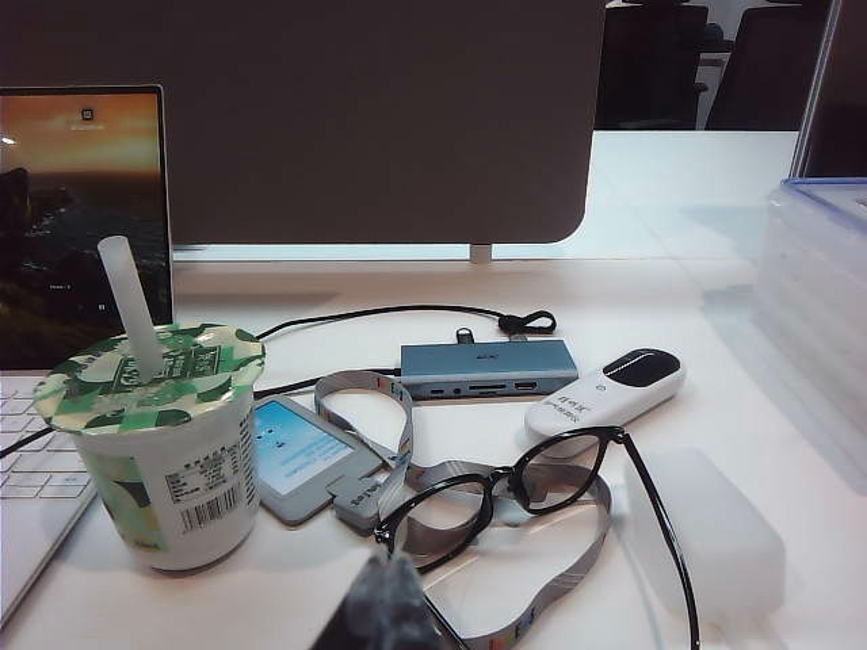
**Please indicate whether the white laptop is to the right or left of the gripper jaws in the image.**
left

**Moving the white laptop so it sits at the paper cup: farther from the camera, or closer to the camera?**
closer

**Assuming the paper cup stays put, should the white laptop be carried down or up in the picture to reach it?**
down

**Hey, can you tell whether the gripper is left or right of the paper cup in this picture?**
right

